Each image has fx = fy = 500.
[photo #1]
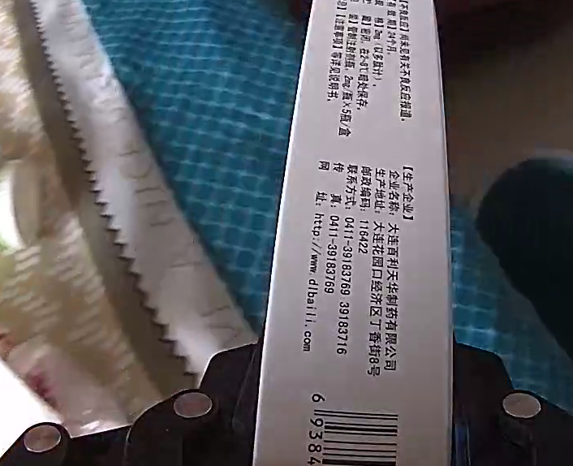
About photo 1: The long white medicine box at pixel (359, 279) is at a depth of 8.8 cm.
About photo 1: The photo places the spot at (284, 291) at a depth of 8.8 cm.
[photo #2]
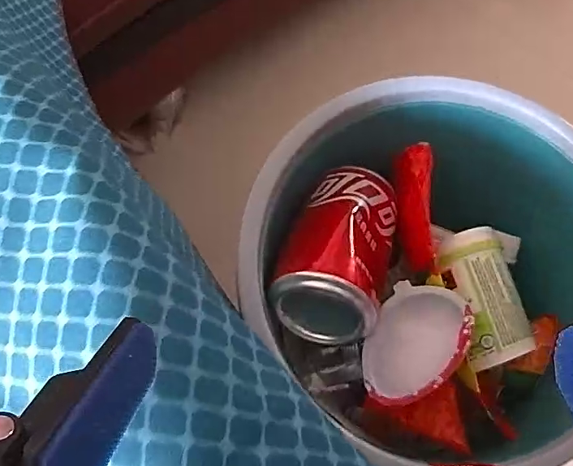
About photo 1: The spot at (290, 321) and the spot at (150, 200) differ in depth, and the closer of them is the spot at (290, 321).
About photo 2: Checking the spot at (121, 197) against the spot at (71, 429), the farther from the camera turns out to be the spot at (121, 197).
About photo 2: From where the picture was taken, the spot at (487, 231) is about 30.3 cm away.
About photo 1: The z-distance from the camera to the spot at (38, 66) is 32.9 cm.
